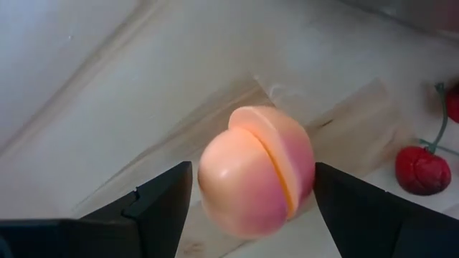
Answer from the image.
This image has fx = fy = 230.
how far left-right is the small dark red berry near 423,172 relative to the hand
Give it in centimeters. 8.2 centimeters right
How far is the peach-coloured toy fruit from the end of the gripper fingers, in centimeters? roughly 1.8 centimeters
